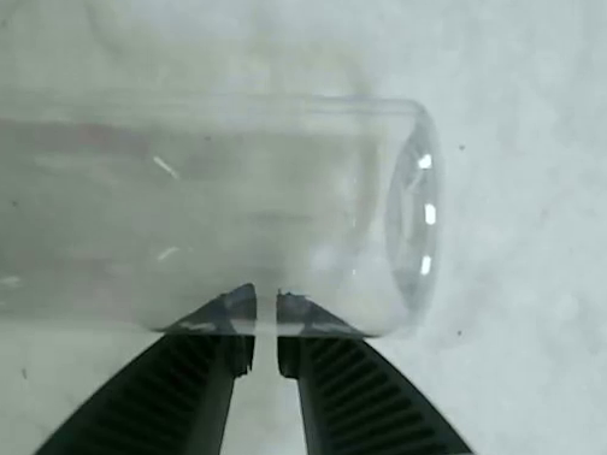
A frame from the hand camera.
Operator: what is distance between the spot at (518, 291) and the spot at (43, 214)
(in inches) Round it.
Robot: 4 inches
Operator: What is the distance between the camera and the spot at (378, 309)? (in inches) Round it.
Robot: 5 inches
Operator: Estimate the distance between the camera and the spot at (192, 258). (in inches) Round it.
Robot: 5 inches
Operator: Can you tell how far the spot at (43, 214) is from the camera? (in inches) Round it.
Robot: 5 inches
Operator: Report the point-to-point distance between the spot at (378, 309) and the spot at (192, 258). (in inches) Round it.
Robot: 2 inches
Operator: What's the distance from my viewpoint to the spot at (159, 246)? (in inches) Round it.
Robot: 5 inches
